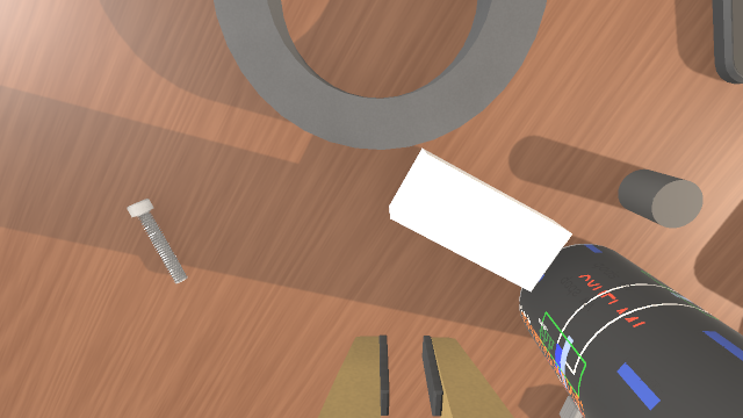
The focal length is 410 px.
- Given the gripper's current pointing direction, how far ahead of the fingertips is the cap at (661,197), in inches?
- roughly 2.5 inches
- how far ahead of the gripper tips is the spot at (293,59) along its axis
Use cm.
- roughly 6.3 centimetres
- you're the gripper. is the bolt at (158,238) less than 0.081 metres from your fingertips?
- no
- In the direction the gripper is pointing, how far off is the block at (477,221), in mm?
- roughly 67 millimetres
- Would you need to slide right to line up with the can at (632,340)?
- yes
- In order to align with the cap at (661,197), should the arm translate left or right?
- right
